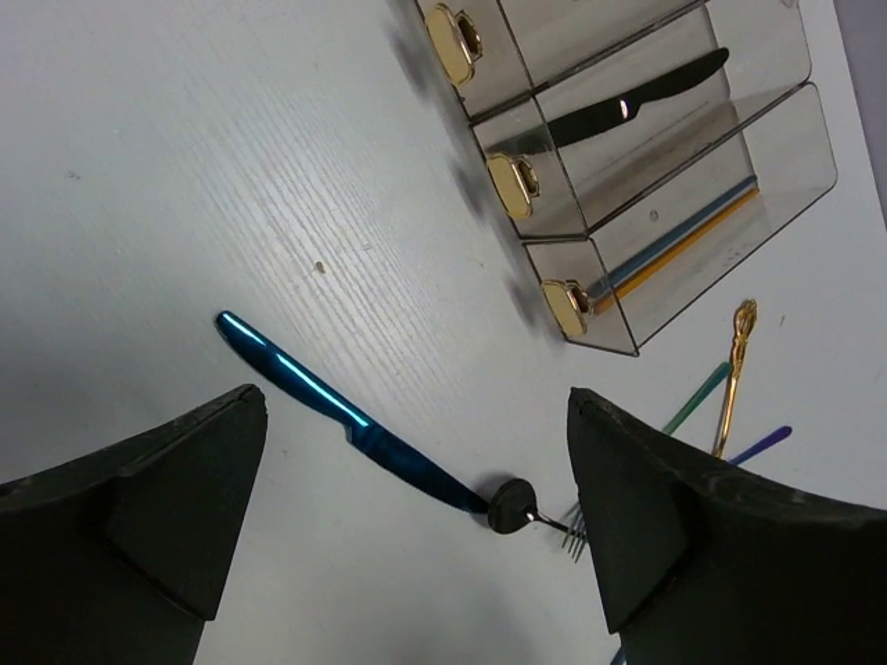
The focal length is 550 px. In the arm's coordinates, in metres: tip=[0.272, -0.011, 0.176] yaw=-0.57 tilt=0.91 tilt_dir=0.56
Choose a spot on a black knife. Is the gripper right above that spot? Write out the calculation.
Black knife: pixel (614, 111)
Going straight down, the gripper lands at: (280, 343)
Offset right in the image ≈ 0.224 m
Offset up in the image ≈ 0.149 m
Image right, in the arm's axes = (cos(yaw), sin(yaw)) = (cos(-0.57), sin(-0.57)) = (0.842, -0.540)
Image up, in the arm's axes = (-sin(yaw), cos(yaw)) = (0.540, 0.842)
Move = offset right * image right + offset up * image up = 0.224 * (0.842, -0.540) + 0.149 * (0.540, 0.842) = (0.269, 0.004) m
Goal = tip + move = (0.272, -0.011) + (0.269, 0.004) = (0.541, -0.007) m
Distance to move = sqrt(0.269^2 + 0.004^2) = 0.269 m
Lined up (within 0.02 m)? 0.269 >= 0.02, so no
